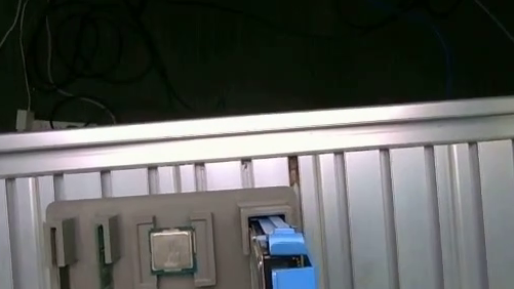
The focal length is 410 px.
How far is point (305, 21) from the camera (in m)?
1.182
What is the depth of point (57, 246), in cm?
31.1
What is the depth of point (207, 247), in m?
0.325
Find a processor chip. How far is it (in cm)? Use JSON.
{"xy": [171, 244], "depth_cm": 32.1}
